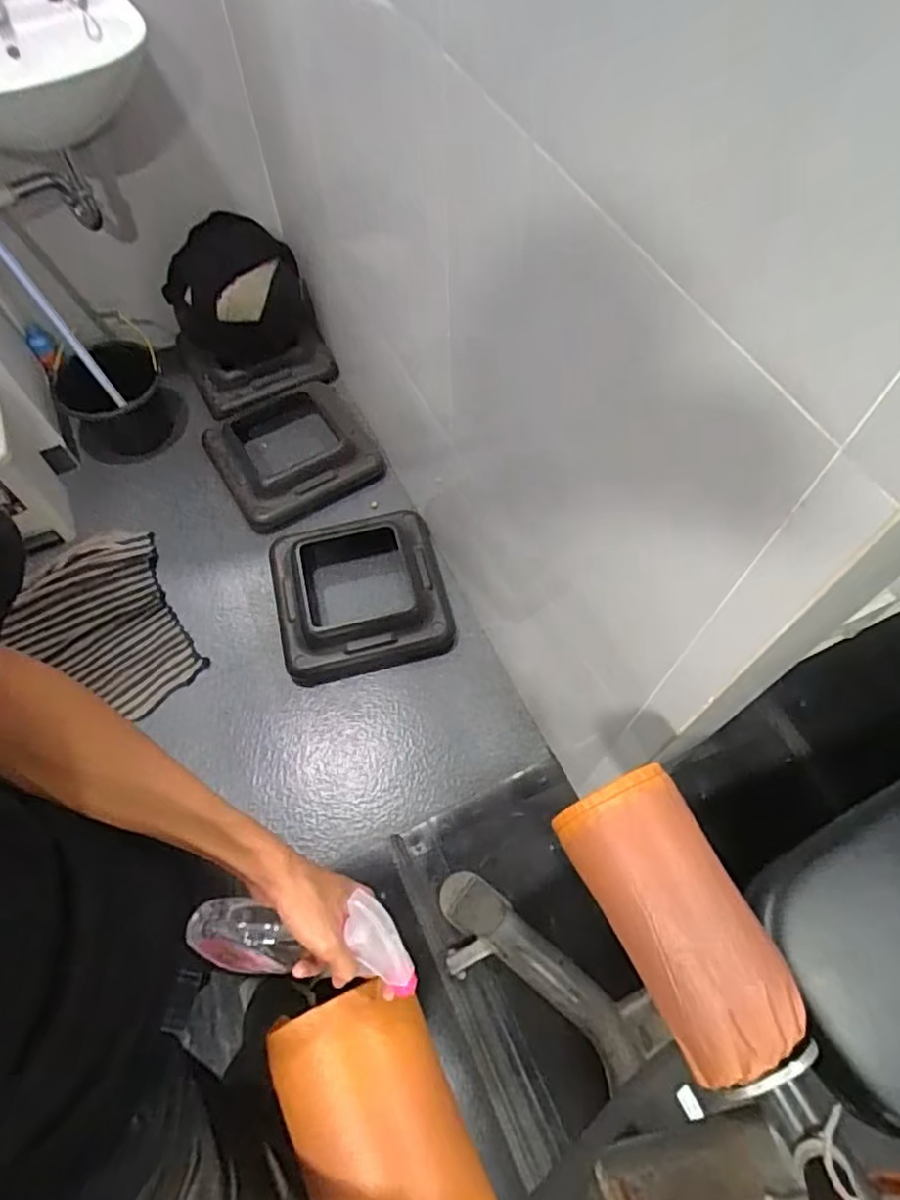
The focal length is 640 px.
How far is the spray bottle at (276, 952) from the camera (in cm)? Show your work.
Edge pixels: (185, 930), (412, 960)
True size ~ 18.4 cm
Size in the image = sqrt((412 - 185)**2 + (960 - 930)**2) = 229 px
Distance = focal length * true size / size in the image = 640 * 18.4 / 229 = 51.4 cm
